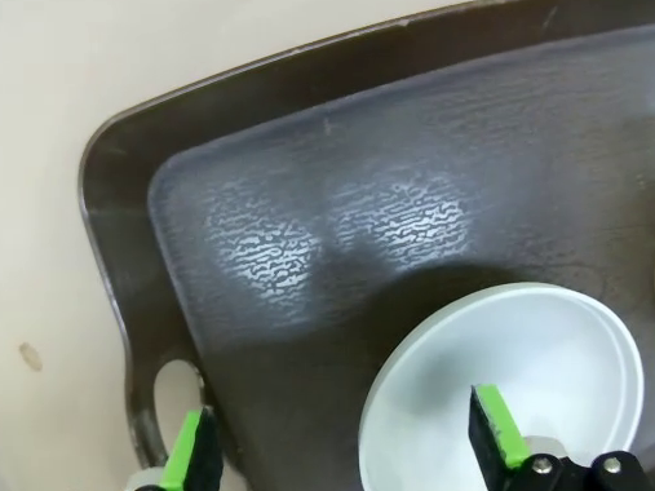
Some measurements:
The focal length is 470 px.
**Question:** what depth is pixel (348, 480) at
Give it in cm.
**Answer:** 21.1

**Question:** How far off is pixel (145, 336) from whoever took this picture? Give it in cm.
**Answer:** 17.7

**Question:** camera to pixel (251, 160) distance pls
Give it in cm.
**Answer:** 18.8

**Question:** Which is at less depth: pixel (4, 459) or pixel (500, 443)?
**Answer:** pixel (500, 443)

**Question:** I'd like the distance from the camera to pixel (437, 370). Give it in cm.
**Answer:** 17.8

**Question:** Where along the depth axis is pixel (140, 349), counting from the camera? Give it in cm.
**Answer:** 17.4

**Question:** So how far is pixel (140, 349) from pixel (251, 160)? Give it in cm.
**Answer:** 8.9

